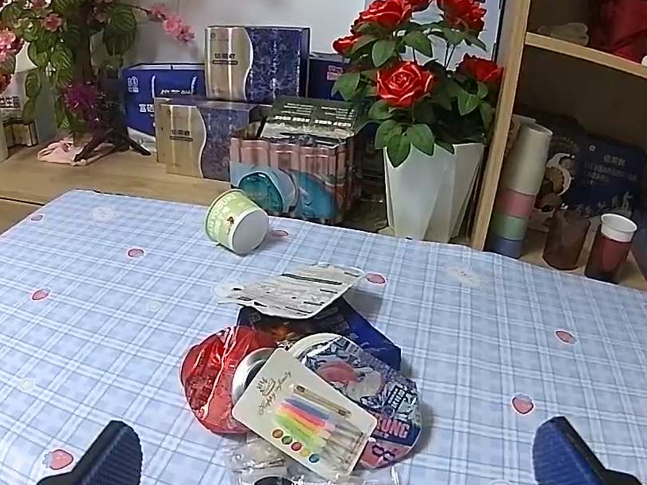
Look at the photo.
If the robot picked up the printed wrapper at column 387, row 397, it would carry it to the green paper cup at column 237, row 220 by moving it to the left in the frame.
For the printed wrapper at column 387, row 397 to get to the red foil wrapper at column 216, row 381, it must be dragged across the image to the left.
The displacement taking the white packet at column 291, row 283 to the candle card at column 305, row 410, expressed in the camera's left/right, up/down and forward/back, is 2.7 cm right, 10.5 cm down and 16.8 cm back.
